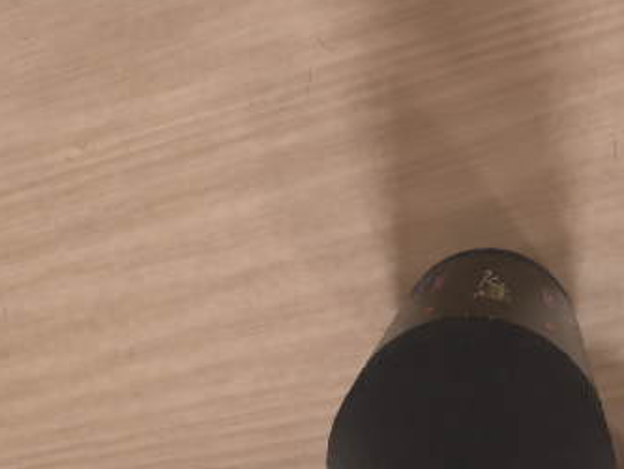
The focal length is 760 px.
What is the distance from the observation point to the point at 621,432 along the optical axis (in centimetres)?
27.0

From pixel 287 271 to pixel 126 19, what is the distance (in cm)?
11.3

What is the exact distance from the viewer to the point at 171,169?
11.89 inches

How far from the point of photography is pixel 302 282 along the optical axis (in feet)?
0.967

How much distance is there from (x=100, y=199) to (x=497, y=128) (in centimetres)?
15.9

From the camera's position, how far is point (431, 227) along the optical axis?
0.278 metres

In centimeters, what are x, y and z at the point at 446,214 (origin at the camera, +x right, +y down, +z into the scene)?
(5.0, -0.7, 27.6)

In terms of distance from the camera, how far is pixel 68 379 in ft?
1.079

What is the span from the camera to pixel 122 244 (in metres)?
0.313

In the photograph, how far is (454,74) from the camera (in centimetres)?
26.8

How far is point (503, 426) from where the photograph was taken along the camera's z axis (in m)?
0.144

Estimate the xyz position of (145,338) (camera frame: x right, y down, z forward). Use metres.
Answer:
(-0.068, 0.043, 0.316)
